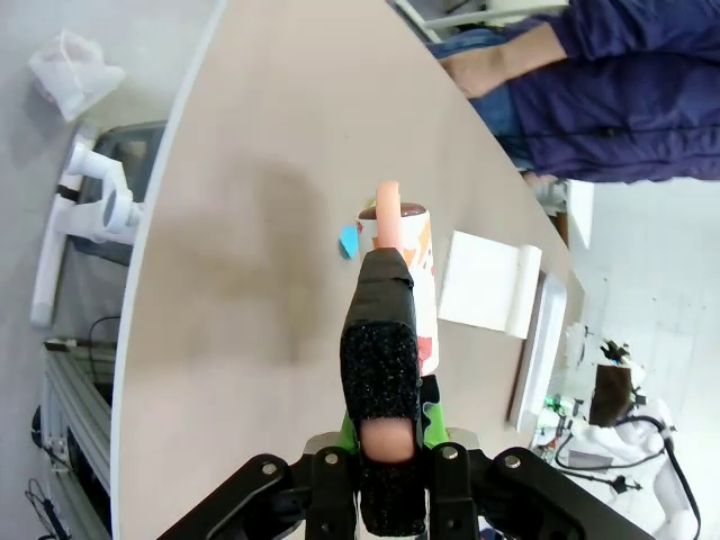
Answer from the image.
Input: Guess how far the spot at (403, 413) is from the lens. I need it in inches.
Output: About 3.8 in from the camera.
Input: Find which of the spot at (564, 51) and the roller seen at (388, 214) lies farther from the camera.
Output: The farther one is the spot at (564, 51).
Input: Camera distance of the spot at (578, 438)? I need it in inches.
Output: I'd estimate 78.0 in.
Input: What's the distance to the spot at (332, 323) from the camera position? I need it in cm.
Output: Looks like 31.5 cm.
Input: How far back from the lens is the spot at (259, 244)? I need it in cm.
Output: Around 24.9 cm.
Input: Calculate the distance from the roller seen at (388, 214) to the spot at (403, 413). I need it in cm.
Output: About 9.3 cm.
